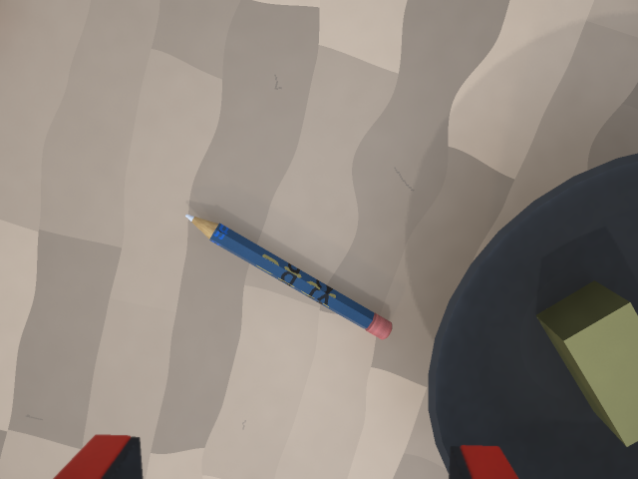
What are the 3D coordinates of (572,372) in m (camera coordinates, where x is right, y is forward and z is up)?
(0.122, 0.242, -0.064)

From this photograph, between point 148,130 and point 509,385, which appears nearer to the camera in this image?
point 148,130

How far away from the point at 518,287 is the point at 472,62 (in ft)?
0.342

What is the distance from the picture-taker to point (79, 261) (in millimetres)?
235

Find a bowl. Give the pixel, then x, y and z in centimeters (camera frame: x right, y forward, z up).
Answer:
(511, 350), at (9.4, 24.6, -5.4)

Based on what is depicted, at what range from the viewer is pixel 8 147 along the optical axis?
0.728 ft

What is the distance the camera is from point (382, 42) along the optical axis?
0.213 meters

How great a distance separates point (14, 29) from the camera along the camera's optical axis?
210 millimetres

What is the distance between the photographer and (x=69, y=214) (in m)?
0.230

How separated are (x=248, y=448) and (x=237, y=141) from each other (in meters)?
0.157

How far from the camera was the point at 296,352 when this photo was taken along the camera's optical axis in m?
0.249

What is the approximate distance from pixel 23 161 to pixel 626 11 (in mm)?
267

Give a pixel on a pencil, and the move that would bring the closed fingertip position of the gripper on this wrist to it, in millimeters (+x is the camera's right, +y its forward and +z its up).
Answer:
(293, 276), offset (-6, 125, 32)

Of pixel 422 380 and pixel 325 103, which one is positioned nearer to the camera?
pixel 325 103

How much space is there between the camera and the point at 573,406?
0.834 feet

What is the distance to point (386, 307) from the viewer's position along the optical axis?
244 mm

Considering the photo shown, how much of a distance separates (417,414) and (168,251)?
148mm

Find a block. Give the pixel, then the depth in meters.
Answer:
(600, 352), 0.216 meters

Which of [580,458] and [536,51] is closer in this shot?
[536,51]

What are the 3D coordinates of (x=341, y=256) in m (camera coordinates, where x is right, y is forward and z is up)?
(0.011, 0.237, -0.008)
